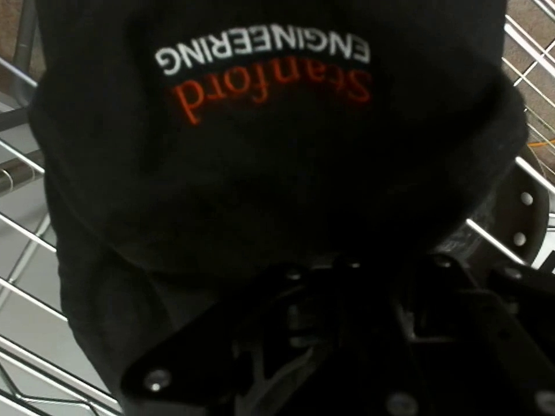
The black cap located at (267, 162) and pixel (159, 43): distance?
4.8 centimeters
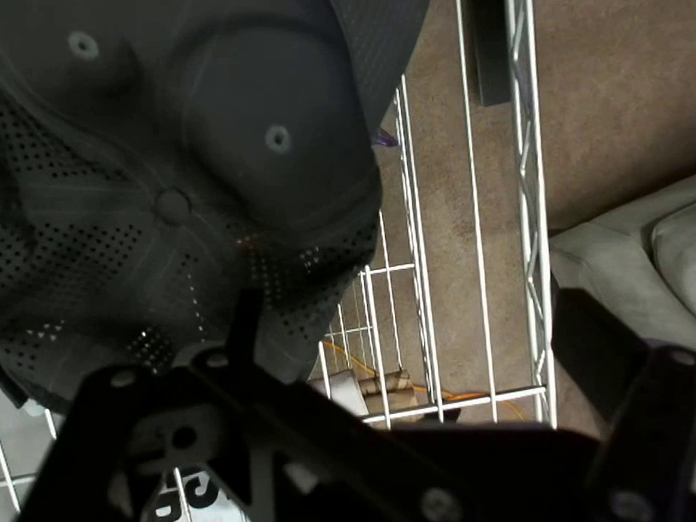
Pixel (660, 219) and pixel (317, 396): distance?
113.4 centimeters
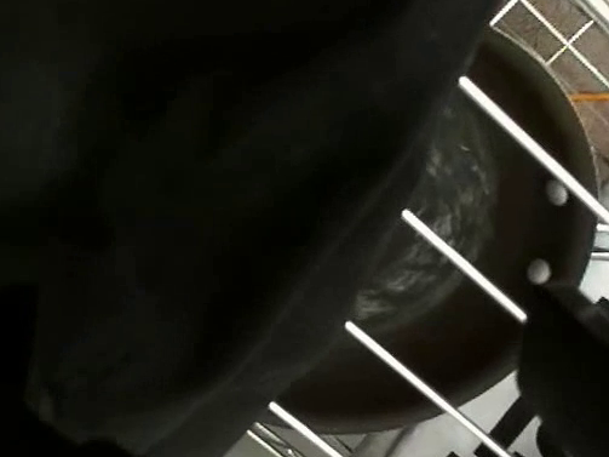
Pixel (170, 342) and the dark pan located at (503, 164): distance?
38.9 centimeters
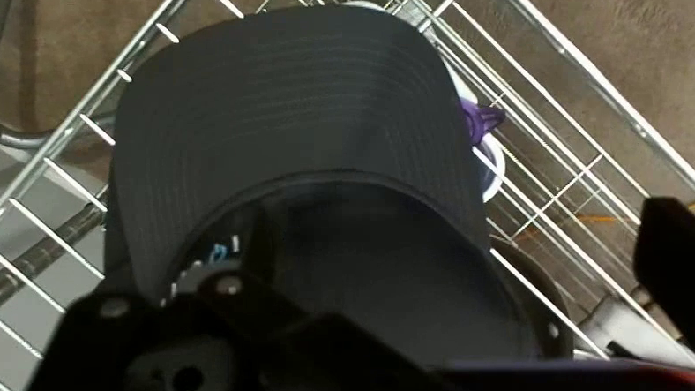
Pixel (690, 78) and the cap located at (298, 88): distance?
129.5 centimeters
